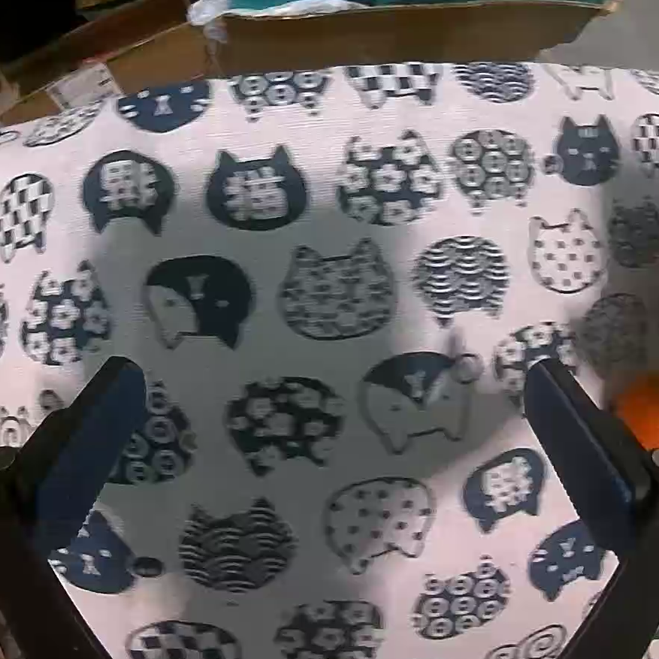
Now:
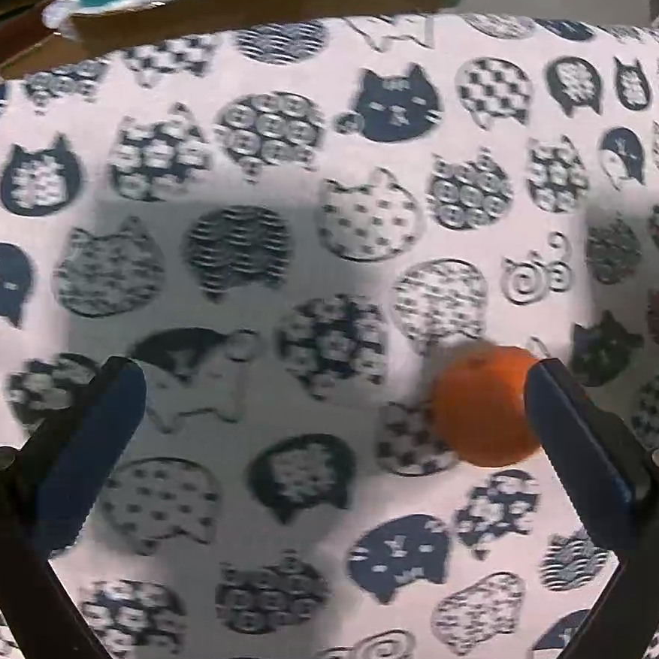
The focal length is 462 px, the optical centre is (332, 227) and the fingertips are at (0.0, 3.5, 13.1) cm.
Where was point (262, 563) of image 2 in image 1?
[461, 571]
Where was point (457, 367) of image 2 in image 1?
[625, 388]
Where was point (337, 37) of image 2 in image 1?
[540, 82]
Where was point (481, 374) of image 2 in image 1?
[641, 395]
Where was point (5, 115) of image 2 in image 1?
[208, 116]
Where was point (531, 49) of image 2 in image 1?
out of view
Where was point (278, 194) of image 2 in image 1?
[498, 227]
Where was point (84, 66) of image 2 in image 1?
[304, 77]
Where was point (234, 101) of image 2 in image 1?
[463, 135]
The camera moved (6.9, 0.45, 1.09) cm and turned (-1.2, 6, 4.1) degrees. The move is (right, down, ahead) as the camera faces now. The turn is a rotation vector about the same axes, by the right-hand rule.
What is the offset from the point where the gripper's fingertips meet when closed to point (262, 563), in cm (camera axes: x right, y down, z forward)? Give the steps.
Match in image 1: (461, 571)
Lens distortion: too large to triangulate
Depth by eye ≈ 13.2 cm
Right of the camera ≈ -2.5 cm
Down from the camera ≈ 12.0 cm
From the fingertips = (right, down, depth) − fingertips = (-2.5, 12.0, 13.2) − (0.0, 3.5, 13.1) = (-2.5, 8.5, 0.1) cm
Between the fingers? no
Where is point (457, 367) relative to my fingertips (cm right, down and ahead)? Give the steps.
Match in image 1: (625, 388)
Lens distortion: too large to triangulate
Depth by eye ≈ 14.9 cm
Right of the camera ≈ 4.3 cm
Down from the camera ≈ 4.8 cm
From the fingertips = (right, down, depth) − fingertips = (4.3, 4.8, 14.9) − (0.0, 3.5, 13.1) = (4.3, 1.3, 1.8) cm
Between the fingers? maybe
